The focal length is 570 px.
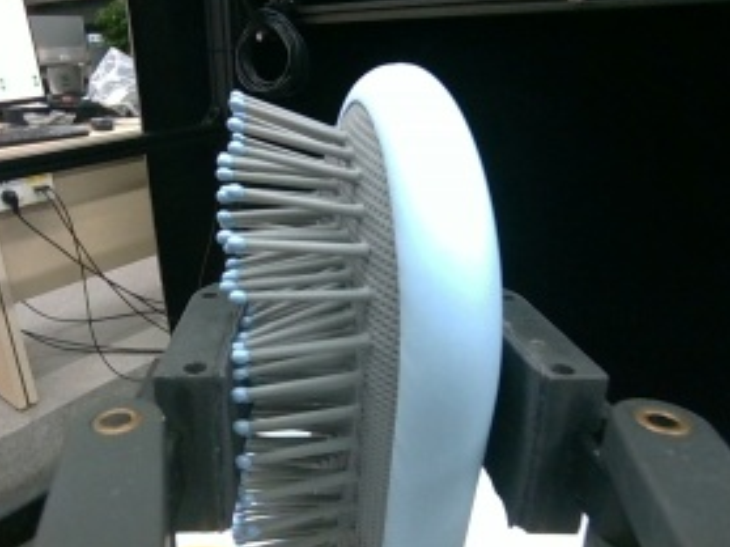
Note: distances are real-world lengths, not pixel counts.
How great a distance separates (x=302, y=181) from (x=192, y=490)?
0.054 m

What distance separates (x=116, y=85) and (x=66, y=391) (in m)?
1.010

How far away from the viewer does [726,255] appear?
38.87 inches

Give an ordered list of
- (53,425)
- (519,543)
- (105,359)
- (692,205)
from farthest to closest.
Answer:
(105,359), (53,425), (692,205), (519,543)

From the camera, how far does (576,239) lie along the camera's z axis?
3.599 feet

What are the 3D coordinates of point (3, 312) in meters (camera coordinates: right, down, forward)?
(-0.988, 0.107, 1.454)

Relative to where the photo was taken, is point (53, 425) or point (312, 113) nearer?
point (312, 113)

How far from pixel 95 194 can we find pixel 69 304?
2.561ft

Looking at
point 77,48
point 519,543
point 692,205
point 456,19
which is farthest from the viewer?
point 77,48

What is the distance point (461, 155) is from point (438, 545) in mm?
56

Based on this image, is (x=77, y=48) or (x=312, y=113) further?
(x=77, y=48)

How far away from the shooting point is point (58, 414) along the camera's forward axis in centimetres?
153.8

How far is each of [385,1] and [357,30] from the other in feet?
0.303

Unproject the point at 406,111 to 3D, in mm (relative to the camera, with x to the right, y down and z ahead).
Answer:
(6, -24, 87)

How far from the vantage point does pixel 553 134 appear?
3.486 feet

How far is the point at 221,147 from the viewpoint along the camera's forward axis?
138.0cm

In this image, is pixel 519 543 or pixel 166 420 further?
pixel 519 543

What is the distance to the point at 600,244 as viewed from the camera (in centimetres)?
107.8

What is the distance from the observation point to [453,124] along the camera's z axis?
0.087 metres

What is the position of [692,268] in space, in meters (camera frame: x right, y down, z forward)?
(0.548, -0.008, 1.016)

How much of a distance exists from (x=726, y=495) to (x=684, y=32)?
1047 millimetres

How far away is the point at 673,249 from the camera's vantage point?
102.1 centimetres

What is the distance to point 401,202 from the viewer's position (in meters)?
0.081
